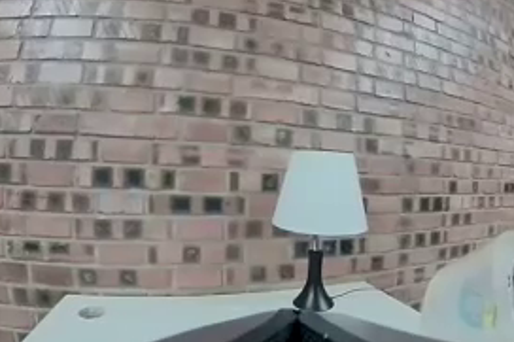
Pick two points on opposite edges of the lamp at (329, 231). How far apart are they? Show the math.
True size ≈ 16.6 cm
Edges: (286, 231), (365, 231)
Size in the image = 365 − 286 = 79 px
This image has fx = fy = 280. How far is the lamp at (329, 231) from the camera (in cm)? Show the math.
Distance = focal length × true size ÷ size in the image = 280 × 16.6 ÷ 79 = 58.8 cm
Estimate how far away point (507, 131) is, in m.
1.08
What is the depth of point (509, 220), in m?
1.07
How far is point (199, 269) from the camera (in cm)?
65.2
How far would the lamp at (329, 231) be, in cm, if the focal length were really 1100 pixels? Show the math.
Distance = focal length × true size ÷ size in the image = 1100 × 16.6 ÷ 79 = 231.1 cm
